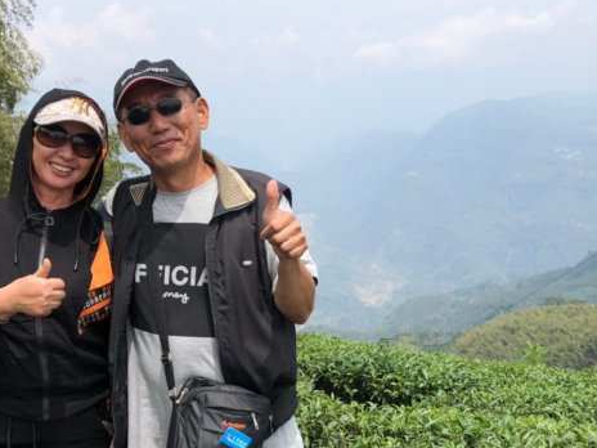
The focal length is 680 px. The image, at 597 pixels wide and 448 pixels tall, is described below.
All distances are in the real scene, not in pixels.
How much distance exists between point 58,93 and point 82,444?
1.11 m

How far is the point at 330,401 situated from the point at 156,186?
2.09m

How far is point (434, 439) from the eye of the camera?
3.18 metres

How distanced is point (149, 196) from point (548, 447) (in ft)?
7.29

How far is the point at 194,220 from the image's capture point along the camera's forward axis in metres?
2.10

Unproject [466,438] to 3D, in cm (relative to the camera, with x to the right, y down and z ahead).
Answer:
(81, 103, 325)

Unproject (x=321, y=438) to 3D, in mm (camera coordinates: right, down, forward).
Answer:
(110, 1042, 3294)

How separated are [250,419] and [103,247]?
0.73 meters

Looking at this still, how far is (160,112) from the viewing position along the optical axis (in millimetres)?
2099

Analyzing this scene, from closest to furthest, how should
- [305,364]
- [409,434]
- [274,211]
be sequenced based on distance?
[274,211]
[409,434]
[305,364]

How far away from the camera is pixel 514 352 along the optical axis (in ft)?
244

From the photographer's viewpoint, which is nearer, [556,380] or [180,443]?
[180,443]

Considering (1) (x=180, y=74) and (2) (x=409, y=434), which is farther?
(2) (x=409, y=434)

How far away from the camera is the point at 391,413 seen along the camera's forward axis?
3624 mm

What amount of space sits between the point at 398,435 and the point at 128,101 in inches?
83.0

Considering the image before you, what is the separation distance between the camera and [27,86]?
691 inches

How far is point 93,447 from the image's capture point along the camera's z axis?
7.03ft

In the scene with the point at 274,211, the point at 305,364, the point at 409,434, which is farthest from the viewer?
the point at 305,364

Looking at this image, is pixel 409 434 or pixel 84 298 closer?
pixel 84 298

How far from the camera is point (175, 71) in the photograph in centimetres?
215

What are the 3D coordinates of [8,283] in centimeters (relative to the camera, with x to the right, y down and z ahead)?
(-89, 18, 211)

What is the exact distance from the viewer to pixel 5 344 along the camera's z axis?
208 cm

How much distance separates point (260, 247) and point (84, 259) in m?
0.58
